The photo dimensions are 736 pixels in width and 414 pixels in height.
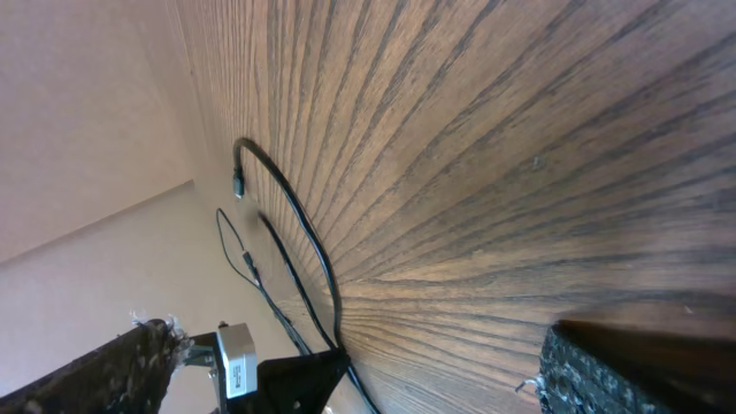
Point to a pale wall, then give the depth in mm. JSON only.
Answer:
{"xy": [79, 127], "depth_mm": 543}

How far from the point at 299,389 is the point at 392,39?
0.31 meters

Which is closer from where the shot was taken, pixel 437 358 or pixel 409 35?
pixel 409 35

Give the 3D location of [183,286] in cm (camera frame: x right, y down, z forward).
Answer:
(-47.0, 21.2, 96.0)

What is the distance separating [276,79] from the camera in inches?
6.39

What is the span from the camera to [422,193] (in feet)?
0.37

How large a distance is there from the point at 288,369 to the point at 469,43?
0.33 m

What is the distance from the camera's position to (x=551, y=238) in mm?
81

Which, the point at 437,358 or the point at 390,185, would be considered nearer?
the point at 390,185

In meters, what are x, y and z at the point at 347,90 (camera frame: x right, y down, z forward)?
(-0.006, -0.037, 0.119)

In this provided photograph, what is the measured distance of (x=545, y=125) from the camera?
0.07 m

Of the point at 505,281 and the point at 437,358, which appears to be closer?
the point at 505,281

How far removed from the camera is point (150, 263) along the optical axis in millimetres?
959

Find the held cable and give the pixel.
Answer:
(301, 224)

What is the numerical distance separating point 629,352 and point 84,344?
3.653ft

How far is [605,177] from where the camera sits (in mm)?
65

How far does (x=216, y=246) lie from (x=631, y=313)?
103.8cm

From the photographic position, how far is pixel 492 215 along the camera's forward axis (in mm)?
93

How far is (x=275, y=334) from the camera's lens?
0.98 m
